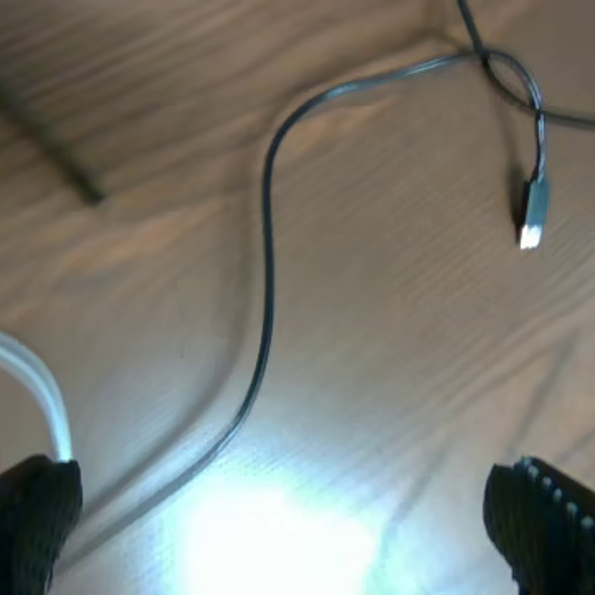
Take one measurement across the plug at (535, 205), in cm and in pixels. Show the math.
Actual span ≈ 4.2 cm
Endpoints: (531, 248), (538, 177)
Span in pixels = √((538 − 531)² + (248 − 177)²) = 71 px
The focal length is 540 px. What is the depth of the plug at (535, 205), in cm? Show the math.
Distance = focal length × actual span / span in pixels = 540 × 4.2 / 71 = 31.9 cm
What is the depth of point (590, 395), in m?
0.341
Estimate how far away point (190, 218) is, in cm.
26.8
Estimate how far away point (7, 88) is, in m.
0.243
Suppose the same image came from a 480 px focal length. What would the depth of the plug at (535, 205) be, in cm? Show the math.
Distance = focal length × actual span / span in pixels = 480 × 4.2 / 71 = 28.4 cm
